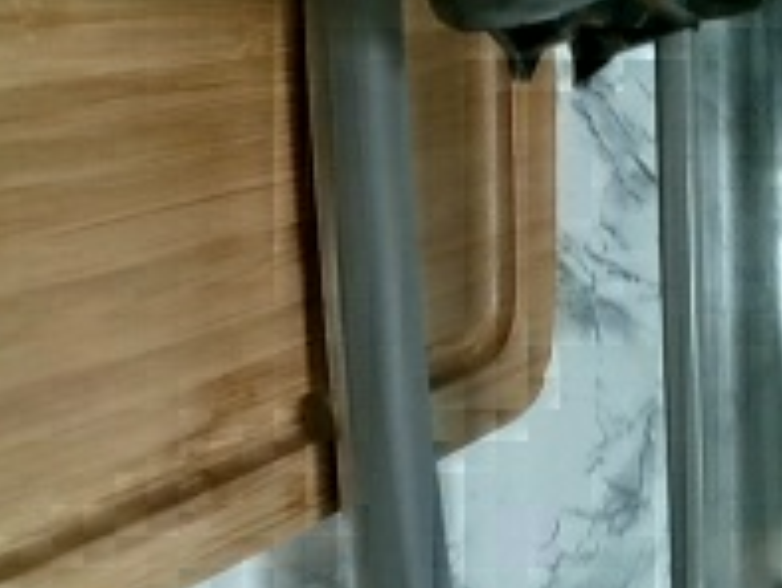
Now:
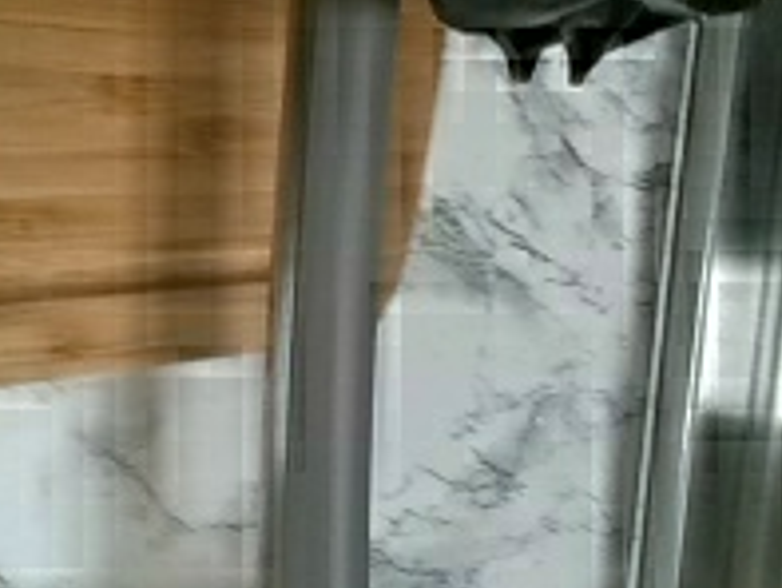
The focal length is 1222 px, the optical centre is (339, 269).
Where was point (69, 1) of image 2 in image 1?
[257, 161]
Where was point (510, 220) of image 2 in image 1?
[604, 250]
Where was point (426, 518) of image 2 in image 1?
[576, 556]
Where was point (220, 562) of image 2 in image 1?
out of view
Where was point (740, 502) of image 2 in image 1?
out of view
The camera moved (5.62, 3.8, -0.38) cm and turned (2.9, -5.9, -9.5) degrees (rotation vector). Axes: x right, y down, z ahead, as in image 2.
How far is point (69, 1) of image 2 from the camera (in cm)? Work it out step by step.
Same point in image 1: (257, 161)
Lens distortion: small
Corrected for the turn = (257, 161) rotated by (-2.9, 5.9, 9.5) degrees = (396, 221)
Parallax in x = 396 - 69 = 327 px
Pixels from centre = 396 - 339 = 57 px
Depth = (focal length × move right - pixels from centre × move ahead) / parallax = (1222 × 5.62 - 57 × (-0.38)) / 327 = (6867.64 - (-21.66)) / 327 = 6889.3 / 327 = 21.1 cm
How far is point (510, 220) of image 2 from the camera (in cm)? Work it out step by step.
Same point in image 1: (604, 250)
Lens distortion: small
Corrected for the turn = (604, 250) rotated by (-2.9, 5.9, 9.5) degrees = (733, 368)
Parallax in x = 733 - 510 = 223 px
Pixels from centre = 733 - 339 = 394 px
Depth = (focal length × move right - pixels from centre × move ahead) / parallax = (1222 × 5.62 - 394 × (-0.38)) / 223 = (6867.64 - (-149.72)) / 223 = 7017.36 / 223 = 31.5 cm
